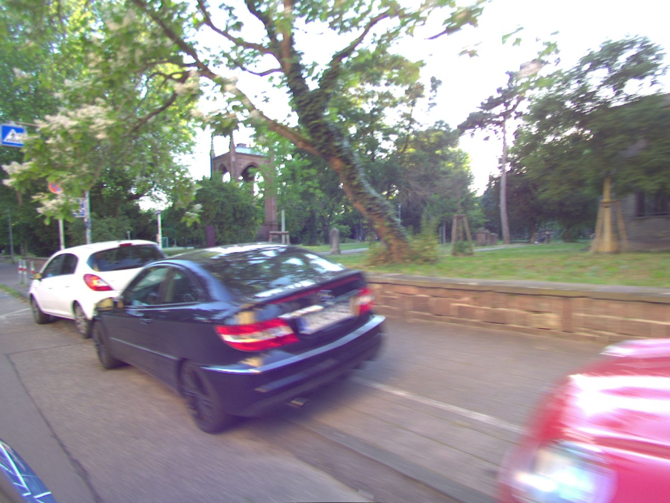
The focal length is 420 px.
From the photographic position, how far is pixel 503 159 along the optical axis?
41914 mm

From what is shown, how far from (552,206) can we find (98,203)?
122ft

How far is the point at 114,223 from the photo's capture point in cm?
2533

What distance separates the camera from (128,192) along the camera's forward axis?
31511 millimetres

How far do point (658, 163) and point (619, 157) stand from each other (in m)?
2.44

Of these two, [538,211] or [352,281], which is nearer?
[352,281]

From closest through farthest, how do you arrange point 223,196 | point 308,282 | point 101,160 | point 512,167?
point 308,282 → point 101,160 → point 223,196 → point 512,167

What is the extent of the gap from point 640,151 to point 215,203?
87.4 ft

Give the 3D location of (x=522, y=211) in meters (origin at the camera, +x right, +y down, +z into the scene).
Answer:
(19.53, -3.99, 43.20)

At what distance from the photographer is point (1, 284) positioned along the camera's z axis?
62.1 feet

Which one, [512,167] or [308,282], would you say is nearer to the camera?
[308,282]

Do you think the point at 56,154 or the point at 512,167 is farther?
the point at 512,167

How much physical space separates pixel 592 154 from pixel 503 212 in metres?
29.8

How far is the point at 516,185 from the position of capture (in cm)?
4178

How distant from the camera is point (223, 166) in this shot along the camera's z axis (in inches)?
1672

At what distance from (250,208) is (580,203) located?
98.6ft

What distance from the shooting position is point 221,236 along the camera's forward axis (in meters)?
33.2

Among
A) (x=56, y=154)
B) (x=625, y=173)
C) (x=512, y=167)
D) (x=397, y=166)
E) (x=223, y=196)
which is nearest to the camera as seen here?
(x=56, y=154)

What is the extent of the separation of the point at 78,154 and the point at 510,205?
41767 millimetres

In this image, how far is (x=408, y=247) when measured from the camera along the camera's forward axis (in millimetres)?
10167

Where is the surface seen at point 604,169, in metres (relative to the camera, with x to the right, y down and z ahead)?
(8.27, -2.43, 12.72)

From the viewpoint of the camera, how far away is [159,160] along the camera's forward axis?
12112 mm

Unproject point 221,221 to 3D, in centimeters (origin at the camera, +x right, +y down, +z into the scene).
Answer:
(-890, -229, 3281)
